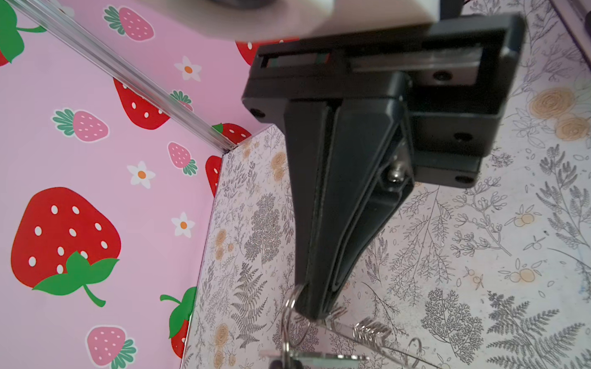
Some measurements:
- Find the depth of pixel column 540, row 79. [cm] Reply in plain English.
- Approximately 36.5 cm.
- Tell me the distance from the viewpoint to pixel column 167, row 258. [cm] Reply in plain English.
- The camera is 63.7 cm from pixel column 167, row 258.
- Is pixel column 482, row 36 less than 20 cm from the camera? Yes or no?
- yes
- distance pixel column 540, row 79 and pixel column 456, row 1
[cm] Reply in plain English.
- Straight line: 33.7 cm.
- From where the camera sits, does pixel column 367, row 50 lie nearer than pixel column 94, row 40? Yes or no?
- yes
